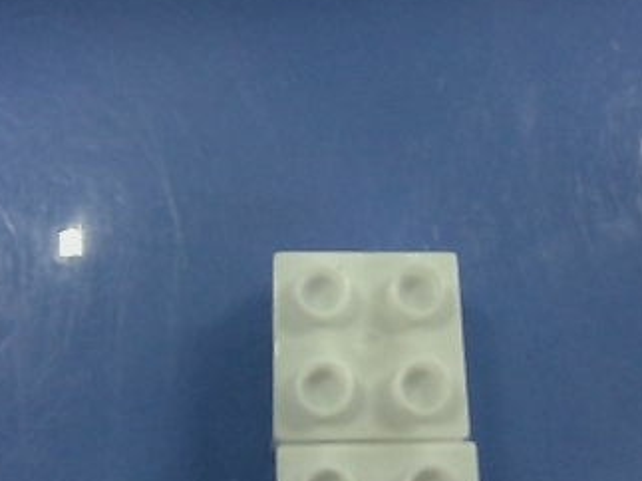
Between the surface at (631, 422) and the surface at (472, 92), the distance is 73 mm.
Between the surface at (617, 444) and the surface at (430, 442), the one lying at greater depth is the surface at (617, 444).
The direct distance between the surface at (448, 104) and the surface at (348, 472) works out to 84 mm.
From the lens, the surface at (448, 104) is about 192 mm away.
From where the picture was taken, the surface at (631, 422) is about 172 mm away.
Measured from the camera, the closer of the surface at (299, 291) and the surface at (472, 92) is the surface at (299, 291).
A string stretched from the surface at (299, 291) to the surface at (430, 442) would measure 32 mm.
